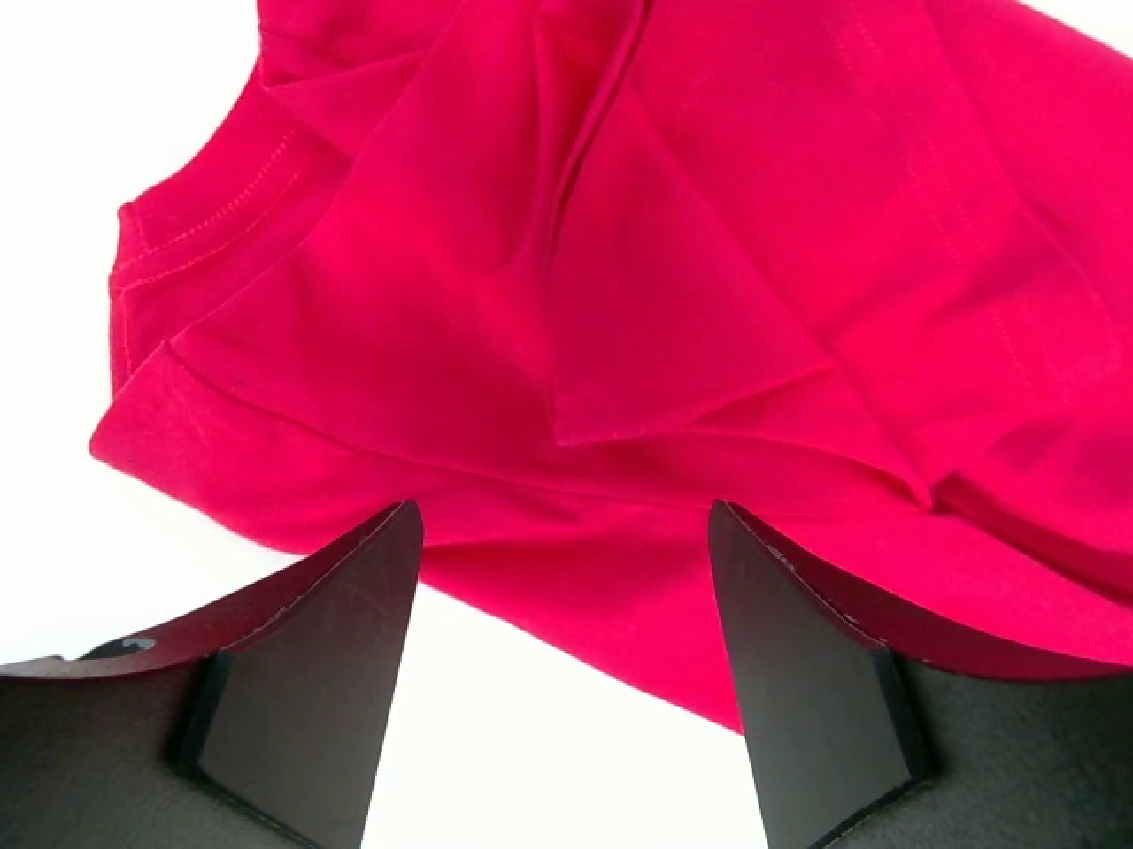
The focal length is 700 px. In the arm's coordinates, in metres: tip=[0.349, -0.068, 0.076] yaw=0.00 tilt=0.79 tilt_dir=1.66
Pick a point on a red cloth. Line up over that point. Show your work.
Red cloth: at (560, 273)
Where the gripper would land: (552, 473)
Offset right in the image ~ 0.003 m
Offset up in the image ~ 0.059 m
Image right, in the arm's axes = (cos(yaw), sin(yaw)) = (cos(0.00), sin(0.00)) = (1.000, 0.000)
Image up, in the arm's axes = (-sin(yaw), cos(yaw)) = (0.000, 1.000)
Move = offset right * image right + offset up * image up = 0.003 * (1.000, 0.000) + 0.059 * (0.000, 1.000) = (0.003, 0.059) m
Target = tip + move = (0.349, -0.068) + (0.003, 0.059) = (0.352, -0.009) m
Length of the move = sqrt(0.003**2 + 0.059**2) = 0.059 m
Lined up to begin with (within 0.02 m)? 0.059 >= 0.02, so no
